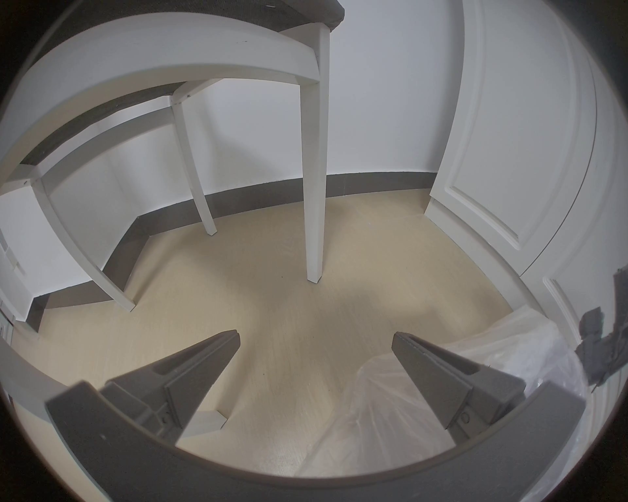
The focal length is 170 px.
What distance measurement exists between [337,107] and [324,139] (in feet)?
1.33

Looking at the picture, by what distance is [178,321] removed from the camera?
0.29 meters

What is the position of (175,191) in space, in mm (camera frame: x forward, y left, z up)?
(445, 457, 199)

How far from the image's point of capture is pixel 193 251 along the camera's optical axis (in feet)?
1.44

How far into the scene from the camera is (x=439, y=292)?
1.146 ft

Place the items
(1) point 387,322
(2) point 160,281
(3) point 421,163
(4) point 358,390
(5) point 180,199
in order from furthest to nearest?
(3) point 421,163
(5) point 180,199
(2) point 160,281
(1) point 387,322
(4) point 358,390

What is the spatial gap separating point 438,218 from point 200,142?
0.82 m

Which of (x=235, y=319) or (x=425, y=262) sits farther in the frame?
(x=425, y=262)

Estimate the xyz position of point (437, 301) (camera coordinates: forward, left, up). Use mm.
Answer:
(333, -290, -116)

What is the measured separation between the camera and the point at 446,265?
41.0 cm

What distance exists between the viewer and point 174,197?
1.492 ft

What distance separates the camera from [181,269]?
1.295 feet

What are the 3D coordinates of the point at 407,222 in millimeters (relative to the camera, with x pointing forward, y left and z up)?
(549, -332, 104)

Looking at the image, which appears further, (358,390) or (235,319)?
(235,319)

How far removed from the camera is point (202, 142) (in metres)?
0.39

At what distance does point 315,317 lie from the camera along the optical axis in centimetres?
31.9

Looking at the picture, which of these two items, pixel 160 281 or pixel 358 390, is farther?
pixel 160 281

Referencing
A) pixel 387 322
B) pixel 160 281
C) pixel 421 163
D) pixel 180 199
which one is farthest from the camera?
pixel 421 163

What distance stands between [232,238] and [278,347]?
34.6 centimetres

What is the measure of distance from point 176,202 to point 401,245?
0.74 metres

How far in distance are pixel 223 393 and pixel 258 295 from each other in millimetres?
203

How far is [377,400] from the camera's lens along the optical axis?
20.8 centimetres

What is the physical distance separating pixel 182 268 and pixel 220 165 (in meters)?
0.33
